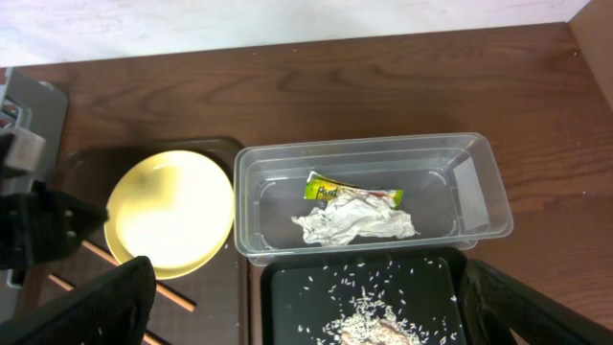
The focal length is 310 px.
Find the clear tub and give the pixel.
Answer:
(436, 197)

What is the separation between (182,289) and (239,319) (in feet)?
0.295

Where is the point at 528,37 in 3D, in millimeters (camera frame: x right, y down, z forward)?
(423, -251, 579)

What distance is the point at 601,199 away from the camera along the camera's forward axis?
1.536ft

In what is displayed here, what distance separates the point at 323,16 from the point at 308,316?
0.472 metres

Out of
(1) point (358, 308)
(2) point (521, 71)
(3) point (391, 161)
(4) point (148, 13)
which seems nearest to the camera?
(1) point (358, 308)

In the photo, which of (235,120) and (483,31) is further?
(483,31)

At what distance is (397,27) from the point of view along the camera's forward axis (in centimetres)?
56.6

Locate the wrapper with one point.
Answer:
(329, 190)

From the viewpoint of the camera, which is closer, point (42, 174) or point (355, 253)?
point (355, 253)

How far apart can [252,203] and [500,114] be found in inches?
17.20

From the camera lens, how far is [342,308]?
16.26 inches

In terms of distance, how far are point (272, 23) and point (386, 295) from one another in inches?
18.37

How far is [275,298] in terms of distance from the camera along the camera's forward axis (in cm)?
41.9

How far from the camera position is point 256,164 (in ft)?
1.345

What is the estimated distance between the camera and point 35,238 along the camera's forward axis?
0.874 ft

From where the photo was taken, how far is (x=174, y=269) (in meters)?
0.431

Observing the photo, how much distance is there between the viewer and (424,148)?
0.415 m

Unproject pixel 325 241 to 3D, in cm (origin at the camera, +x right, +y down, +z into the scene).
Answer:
(3.0, 9.6, 43.1)
